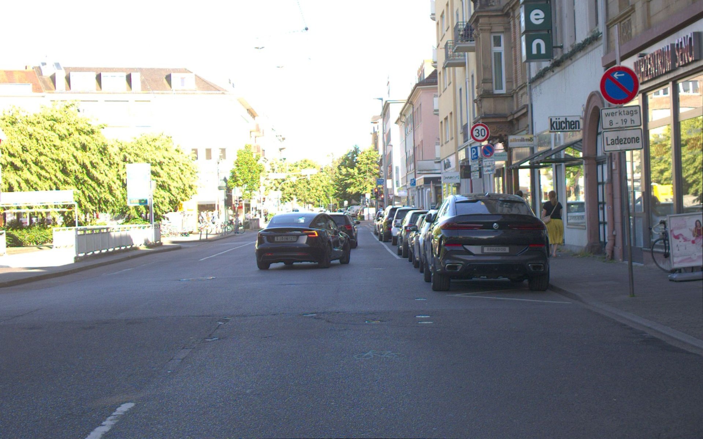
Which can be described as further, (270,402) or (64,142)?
(64,142)

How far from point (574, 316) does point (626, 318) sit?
2.28ft

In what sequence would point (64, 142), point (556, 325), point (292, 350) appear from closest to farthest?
point (292, 350) → point (556, 325) → point (64, 142)

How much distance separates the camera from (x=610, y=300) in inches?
738

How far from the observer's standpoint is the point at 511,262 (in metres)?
20.6

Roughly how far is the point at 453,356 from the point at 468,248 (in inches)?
333

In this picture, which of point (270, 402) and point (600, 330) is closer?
point (270, 402)

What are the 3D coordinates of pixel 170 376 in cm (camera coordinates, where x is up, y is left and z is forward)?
(-145, 161, 1133)

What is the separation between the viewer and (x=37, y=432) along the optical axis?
340 inches

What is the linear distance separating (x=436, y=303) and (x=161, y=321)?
4487 millimetres

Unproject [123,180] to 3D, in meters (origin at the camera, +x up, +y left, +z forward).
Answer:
(2.09, 13.62, 75.76)

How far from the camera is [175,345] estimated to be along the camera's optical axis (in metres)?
14.0

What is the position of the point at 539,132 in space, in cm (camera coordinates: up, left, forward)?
(268, -616, 4072)

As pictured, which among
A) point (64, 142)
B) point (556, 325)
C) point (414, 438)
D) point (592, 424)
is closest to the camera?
point (414, 438)

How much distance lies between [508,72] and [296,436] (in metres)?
38.1

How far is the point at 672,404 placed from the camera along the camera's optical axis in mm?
9355

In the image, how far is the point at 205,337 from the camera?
14.9 m

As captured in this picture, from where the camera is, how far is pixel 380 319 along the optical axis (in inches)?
657

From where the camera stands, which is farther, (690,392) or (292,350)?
(292,350)

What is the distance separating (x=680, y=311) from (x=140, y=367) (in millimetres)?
7839

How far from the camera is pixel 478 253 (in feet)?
68.0

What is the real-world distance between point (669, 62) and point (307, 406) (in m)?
16.3

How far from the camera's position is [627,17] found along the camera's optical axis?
2787 cm
